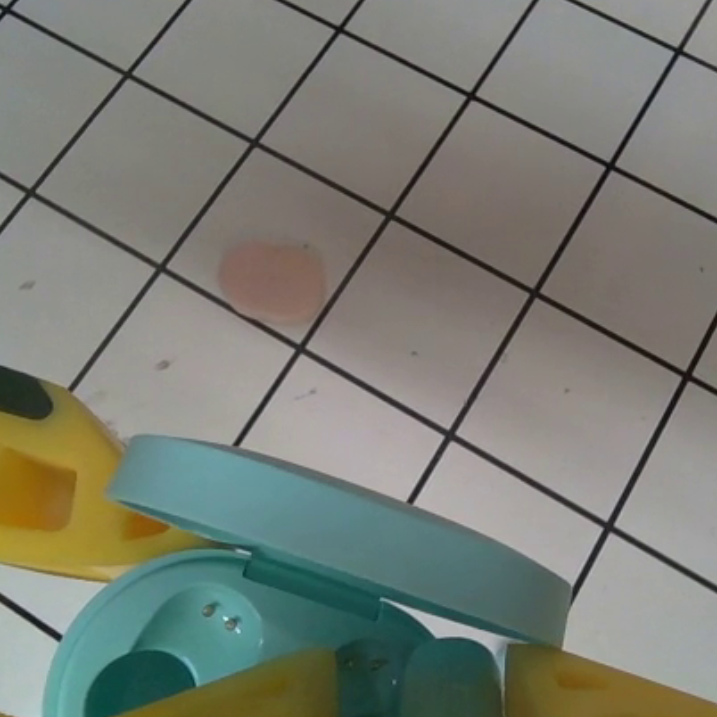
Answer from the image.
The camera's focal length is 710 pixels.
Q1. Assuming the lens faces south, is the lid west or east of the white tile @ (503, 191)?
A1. east

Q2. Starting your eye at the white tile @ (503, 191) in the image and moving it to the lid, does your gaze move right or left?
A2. left

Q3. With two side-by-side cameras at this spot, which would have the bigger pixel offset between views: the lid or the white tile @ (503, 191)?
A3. the lid

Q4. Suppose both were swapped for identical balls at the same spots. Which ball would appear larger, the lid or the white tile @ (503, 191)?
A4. the lid

